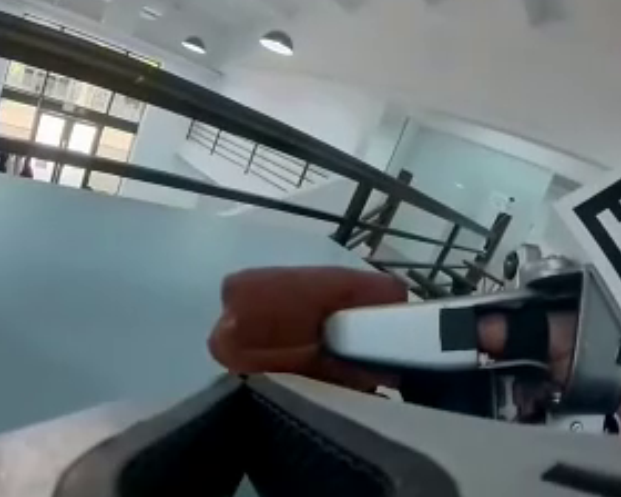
- Depth check: which is nearer the camera, pixel (280,180) or pixel (5,282)?
A: pixel (5,282)
B: pixel (280,180)
- A
- Of pixel (535,218) and pixel (375,309), is the latter farther from the camera?
A: No
B: Yes
- A
- Depth reading at pixel (269,5)?
A: 15.3 feet
B: 23.0 feet
- A
- In this photo, does pixel (395,116) lie less than 24 feet from the point the shot was taken from?
A: No
B: Yes
- B
